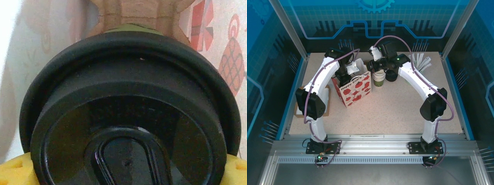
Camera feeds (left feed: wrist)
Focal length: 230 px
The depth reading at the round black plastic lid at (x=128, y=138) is 8 centimetres.
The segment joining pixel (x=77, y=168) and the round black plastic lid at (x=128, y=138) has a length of 2 centimetres.
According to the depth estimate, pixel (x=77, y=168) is 8 centimetres from the camera.
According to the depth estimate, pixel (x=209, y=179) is 8 centimetres from the camera.
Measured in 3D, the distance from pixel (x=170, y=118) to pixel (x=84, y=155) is 3 centimetres.
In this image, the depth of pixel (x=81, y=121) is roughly 8 centimetres.
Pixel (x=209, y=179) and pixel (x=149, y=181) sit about 2 centimetres from each other.
